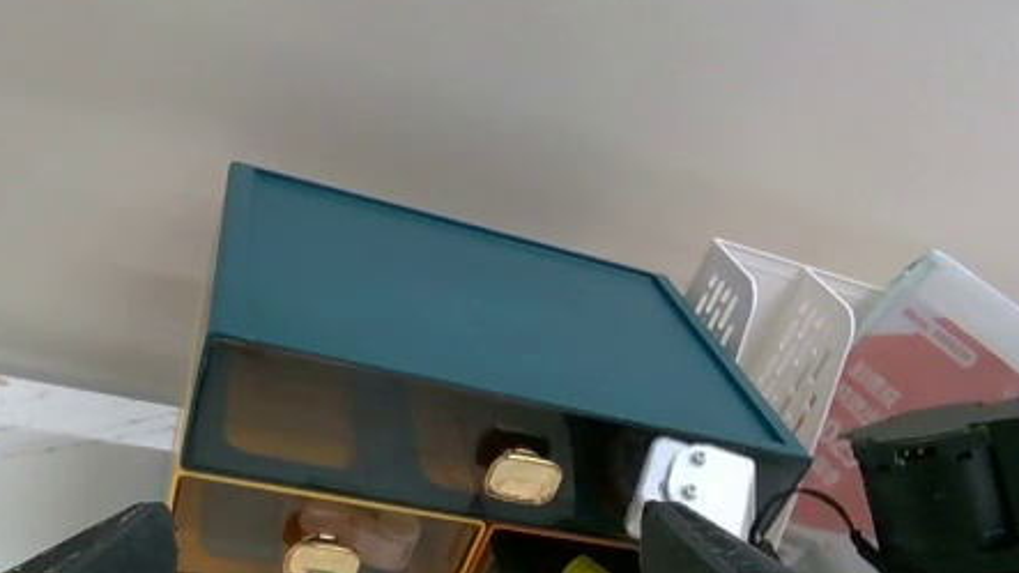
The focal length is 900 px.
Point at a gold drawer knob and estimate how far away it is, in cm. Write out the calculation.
Position in the image: (325, 564)
Endpoints: (284, 561), (359, 561)
Apparent size = 359 − 284 = 75 px
Actual size ≈ 3.9 cm
Depth = focal length × actual size / apparent size = 900 × 3.9 / 75 = 46.8 cm
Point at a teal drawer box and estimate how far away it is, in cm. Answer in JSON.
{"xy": [401, 357], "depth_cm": 43.5}
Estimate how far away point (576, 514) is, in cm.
48.4
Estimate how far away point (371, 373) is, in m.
0.420
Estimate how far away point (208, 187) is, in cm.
67.8
